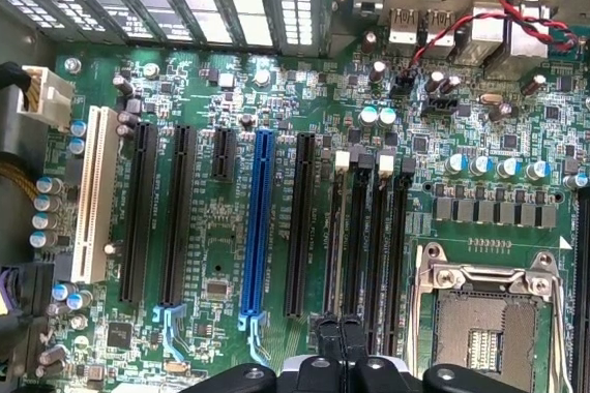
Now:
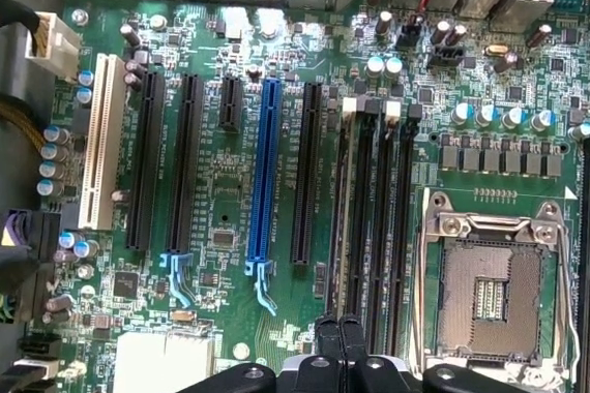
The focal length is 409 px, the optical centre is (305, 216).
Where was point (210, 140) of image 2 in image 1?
[203, 189]
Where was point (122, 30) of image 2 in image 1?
[114, 81]
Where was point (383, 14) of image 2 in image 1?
[376, 65]
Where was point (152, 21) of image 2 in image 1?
[145, 69]
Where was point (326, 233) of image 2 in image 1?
[320, 284]
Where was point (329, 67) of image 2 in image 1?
[323, 116]
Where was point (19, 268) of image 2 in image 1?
[9, 337]
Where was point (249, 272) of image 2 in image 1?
[243, 327]
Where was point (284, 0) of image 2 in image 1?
[276, 48]
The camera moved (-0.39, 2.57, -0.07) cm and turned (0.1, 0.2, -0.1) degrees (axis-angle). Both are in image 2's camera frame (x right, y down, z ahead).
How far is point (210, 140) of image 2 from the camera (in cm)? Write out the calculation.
Same point in image 1: (203, 189)
Lens distortion: small
Without the rotation = (203, 189) rotated by (-0.1, -0.2, 0.1) degrees = (202, 190)
Shift in y = 190 − 140 = 50 px
Pixels from centre = 190 − 216 = -26 px
Depth = (focal length × move down − pixels from centre × move ahead) / shift = (409 × 2.57 − (-26) × (-0.07)) / 50 = (1051.13 − 1.82) / 50 = 1049.31 / 50 = 21.0 cm
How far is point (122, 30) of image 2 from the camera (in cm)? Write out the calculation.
Same point in image 1: (114, 81)
Lens distortion: small
Without the rotation = (114, 81) rotated by (-0.1, -0.2, 0.1) degrees = (113, 81)
Shift in y = 81 − 30 = 51 px
Pixels from centre = 81 − 216 = -135 px
Depth = (focal length × move down − pixels from centre × move ahead) / shift = (409 × 2.57 − (-135) × (-0.07)) / 51 = (1051.13 − 9.45) / 51 = 1041.68 / 51 = 20.4 cm
